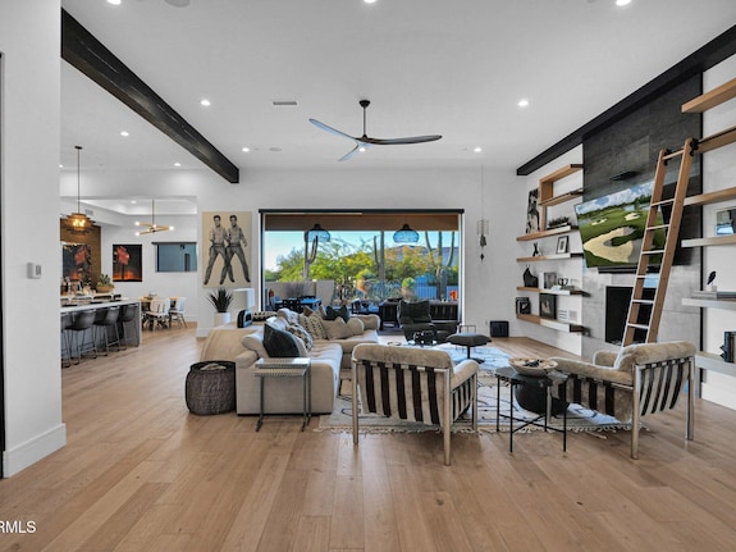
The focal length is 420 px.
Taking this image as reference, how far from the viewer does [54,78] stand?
299 cm

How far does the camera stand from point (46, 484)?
249cm

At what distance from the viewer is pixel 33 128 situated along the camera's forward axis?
9.15 ft

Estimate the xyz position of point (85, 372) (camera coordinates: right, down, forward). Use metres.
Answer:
(-3.81, 1.29, 5.55)

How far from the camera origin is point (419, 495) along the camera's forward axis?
246 centimetres

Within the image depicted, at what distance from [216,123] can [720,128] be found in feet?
19.5

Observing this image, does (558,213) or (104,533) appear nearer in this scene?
(104,533)

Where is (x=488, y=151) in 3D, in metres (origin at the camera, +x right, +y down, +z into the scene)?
(2.13, -2.20, 7.56)

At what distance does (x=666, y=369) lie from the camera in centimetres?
318

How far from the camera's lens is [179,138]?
5.93 metres

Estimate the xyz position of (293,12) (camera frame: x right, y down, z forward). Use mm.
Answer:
(-614, -2173, 3457)

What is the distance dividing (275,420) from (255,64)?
3538 mm

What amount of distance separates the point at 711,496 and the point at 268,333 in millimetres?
3295

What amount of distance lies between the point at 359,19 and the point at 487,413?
3.65 metres

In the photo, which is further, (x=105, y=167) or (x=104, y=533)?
(x=105, y=167)

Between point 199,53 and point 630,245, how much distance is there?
5.37m

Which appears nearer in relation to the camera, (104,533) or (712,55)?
(104,533)

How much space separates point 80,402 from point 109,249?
382 inches

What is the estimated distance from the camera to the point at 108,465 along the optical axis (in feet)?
9.10

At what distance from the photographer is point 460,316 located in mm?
8981

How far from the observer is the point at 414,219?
1140cm

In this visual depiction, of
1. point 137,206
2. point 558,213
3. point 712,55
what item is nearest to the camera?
point 712,55

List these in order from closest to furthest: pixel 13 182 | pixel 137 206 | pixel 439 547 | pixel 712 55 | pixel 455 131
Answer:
pixel 439 547
pixel 13 182
pixel 712 55
pixel 455 131
pixel 137 206
